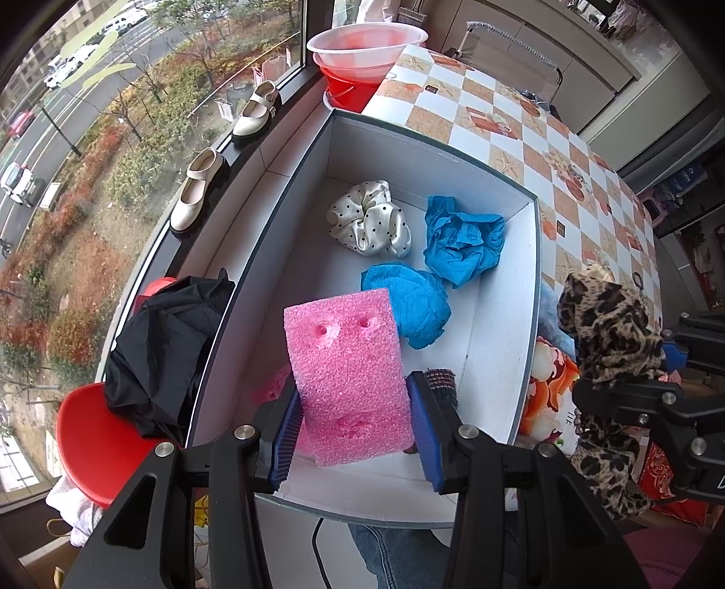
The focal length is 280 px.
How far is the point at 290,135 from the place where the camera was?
915 mm

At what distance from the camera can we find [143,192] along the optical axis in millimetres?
1177

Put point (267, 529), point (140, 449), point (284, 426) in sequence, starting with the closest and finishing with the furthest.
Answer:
point (284, 426)
point (140, 449)
point (267, 529)

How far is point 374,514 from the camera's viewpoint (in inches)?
5.58

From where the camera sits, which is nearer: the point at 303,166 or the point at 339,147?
the point at 303,166

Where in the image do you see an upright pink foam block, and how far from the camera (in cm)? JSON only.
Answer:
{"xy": [349, 381], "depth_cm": 10.5}

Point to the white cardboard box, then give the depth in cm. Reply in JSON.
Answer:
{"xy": [528, 326], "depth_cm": 18.3}

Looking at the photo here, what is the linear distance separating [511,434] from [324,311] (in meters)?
0.158

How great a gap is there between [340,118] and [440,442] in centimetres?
24.0

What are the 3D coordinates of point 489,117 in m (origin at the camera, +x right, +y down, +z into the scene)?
(0.231, -0.333, 0.355)

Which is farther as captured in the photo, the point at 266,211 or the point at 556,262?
the point at 266,211

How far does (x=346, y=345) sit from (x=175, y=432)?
45.9 centimetres

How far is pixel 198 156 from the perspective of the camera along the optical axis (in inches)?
21.99

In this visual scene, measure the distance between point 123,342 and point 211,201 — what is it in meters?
0.454

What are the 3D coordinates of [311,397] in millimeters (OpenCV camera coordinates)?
(-17, 34, 104)

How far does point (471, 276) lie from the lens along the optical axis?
256 mm

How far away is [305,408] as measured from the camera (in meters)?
0.104

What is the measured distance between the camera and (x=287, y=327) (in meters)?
0.105

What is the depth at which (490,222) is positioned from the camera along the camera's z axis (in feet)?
0.780
